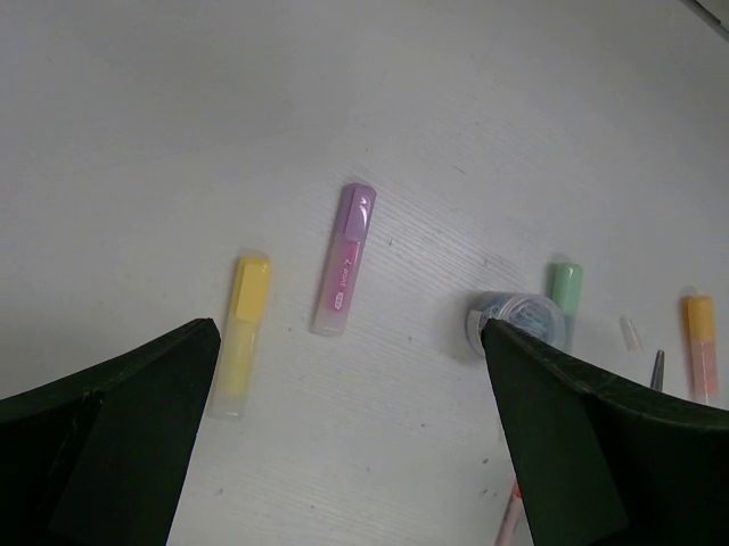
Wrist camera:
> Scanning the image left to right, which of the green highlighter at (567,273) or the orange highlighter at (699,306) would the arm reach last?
the orange highlighter
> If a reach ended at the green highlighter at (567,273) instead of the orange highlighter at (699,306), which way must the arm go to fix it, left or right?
right
